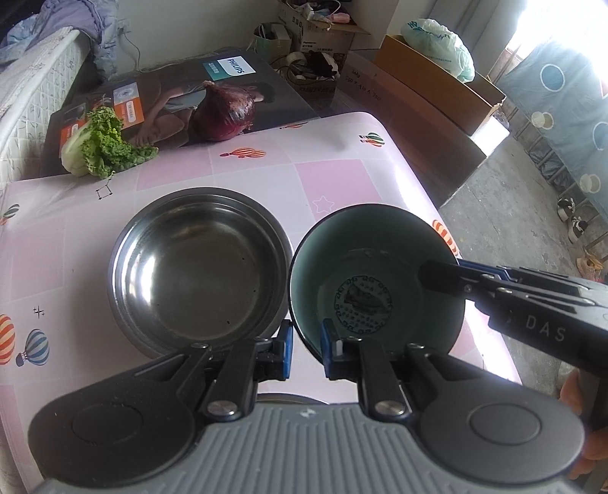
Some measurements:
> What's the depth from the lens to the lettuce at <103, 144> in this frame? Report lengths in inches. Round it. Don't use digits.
twelve inches
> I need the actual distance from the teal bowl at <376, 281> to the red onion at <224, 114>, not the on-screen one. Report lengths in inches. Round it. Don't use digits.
thirteen inches
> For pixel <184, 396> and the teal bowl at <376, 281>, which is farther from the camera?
the teal bowl at <376, 281>
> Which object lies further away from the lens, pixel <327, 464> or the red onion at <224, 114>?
the red onion at <224, 114>
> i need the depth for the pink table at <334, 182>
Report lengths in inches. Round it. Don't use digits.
fourteen inches
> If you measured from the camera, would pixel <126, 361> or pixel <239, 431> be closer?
pixel <239, 431>
